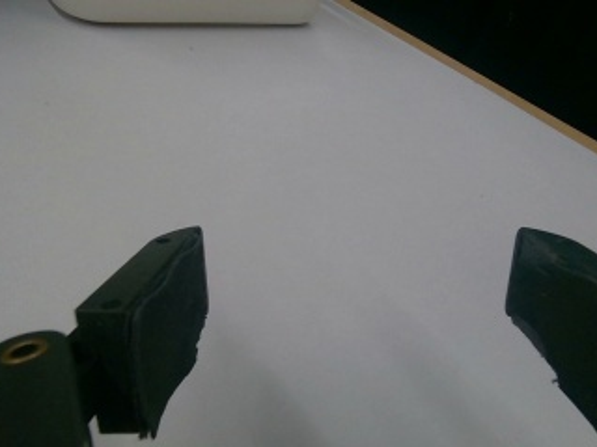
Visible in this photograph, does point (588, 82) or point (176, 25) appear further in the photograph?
point (588, 82)

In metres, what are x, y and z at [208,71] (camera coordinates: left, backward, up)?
(0.066, -0.301, 0.112)

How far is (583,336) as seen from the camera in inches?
2.72

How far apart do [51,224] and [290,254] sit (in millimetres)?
101

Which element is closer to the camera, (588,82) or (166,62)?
(166,62)

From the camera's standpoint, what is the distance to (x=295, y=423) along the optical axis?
135 mm

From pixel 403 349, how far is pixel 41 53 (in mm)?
285

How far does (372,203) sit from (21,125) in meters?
0.19

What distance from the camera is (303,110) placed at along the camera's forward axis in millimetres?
289

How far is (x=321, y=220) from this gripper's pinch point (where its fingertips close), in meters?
0.10

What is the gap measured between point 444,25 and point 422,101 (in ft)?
4.14

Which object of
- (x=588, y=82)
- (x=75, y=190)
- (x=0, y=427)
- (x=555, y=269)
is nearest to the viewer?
(x=0, y=427)

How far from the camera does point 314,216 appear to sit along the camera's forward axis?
0.21 metres

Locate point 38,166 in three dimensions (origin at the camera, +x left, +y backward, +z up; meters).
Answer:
(0.122, -0.196, 0.027)

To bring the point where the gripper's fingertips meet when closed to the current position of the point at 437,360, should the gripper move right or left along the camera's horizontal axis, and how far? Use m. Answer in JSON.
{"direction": "right", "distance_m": 0.042}

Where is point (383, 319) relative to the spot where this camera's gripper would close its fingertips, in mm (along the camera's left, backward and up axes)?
(-21, -61, -35)

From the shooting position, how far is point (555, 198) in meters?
0.28

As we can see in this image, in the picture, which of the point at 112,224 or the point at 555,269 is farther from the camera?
the point at 112,224

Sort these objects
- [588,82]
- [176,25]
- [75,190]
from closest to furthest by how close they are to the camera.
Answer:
[75,190] < [176,25] < [588,82]

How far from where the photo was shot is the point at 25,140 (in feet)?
0.68

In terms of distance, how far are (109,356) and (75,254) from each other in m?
0.12

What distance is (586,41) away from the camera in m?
1.25

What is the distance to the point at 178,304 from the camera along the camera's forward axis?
0.260ft

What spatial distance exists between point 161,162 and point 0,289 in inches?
3.68

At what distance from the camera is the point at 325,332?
0.532 ft

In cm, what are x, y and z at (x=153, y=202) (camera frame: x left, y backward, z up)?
(6.8, -19.5, 1.0)

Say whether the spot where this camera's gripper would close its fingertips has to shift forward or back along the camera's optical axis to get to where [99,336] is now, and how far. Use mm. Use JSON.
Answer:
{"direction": "back", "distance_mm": 49}
